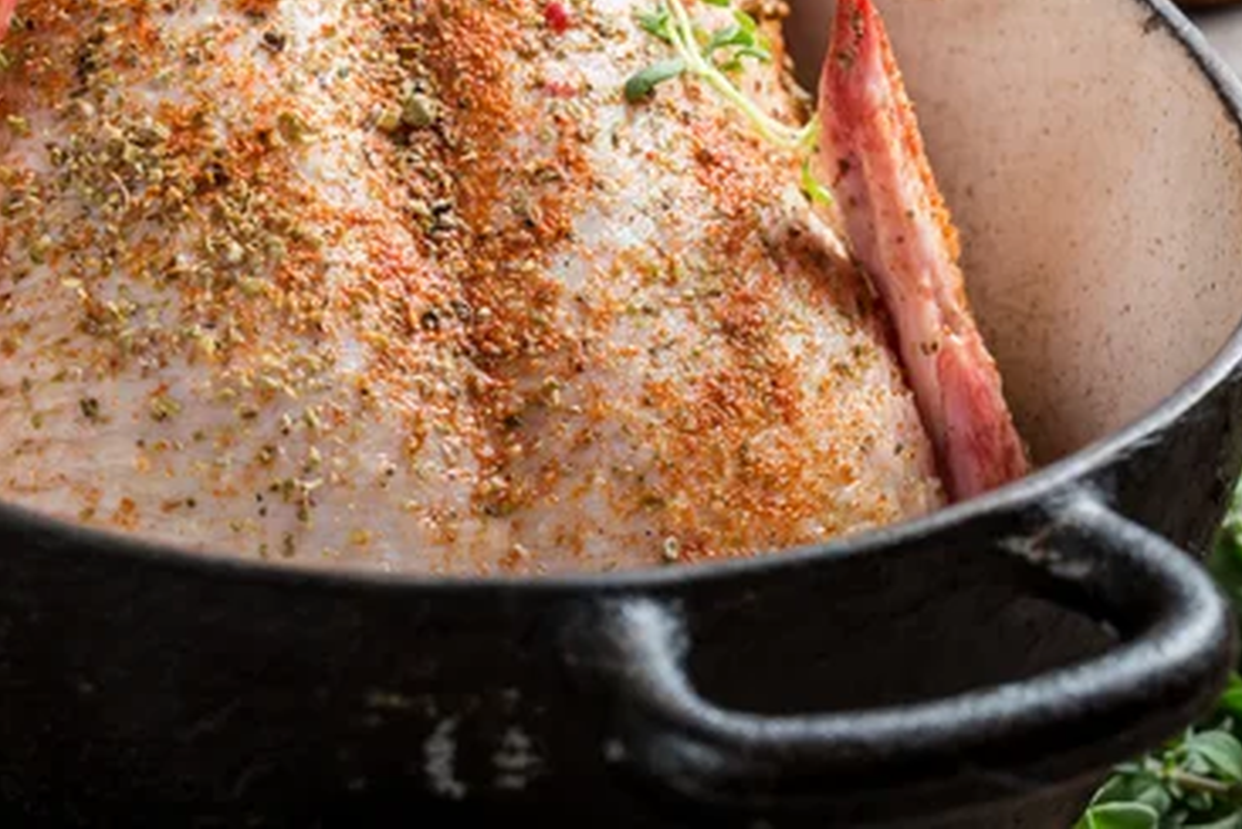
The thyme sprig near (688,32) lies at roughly 0.56 meters from the camera.
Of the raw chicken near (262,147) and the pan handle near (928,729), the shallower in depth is the pan handle.
